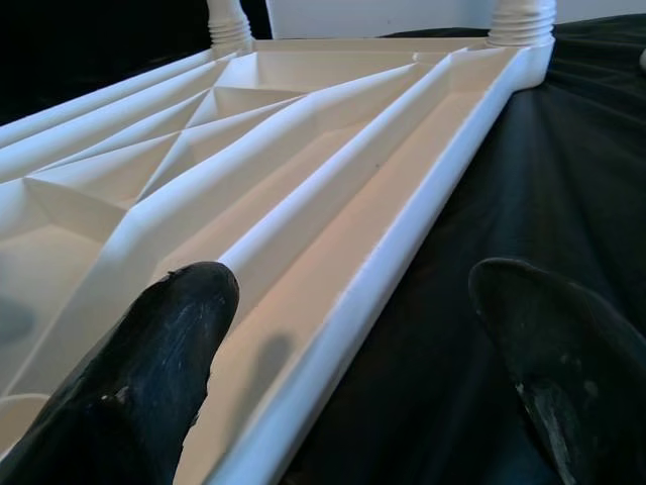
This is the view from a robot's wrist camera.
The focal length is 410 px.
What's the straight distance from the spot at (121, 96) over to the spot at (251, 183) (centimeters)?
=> Between the spot at (121, 96) and the spot at (251, 183), the distance is 20.9 centimeters.
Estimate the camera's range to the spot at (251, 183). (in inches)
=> Seen from the camera, the spot at (251, 183) lies at a depth of 9.4 inches.
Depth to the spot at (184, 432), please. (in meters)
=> The spot at (184, 432) is at a depth of 0.075 meters.
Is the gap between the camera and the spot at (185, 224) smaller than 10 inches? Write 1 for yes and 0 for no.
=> 1
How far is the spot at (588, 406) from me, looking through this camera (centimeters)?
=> In camera coordinates, the spot at (588, 406) has a depth of 6.5 centimeters.
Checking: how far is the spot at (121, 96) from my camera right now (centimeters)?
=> From the lens, the spot at (121, 96) is about 36.4 centimeters away.
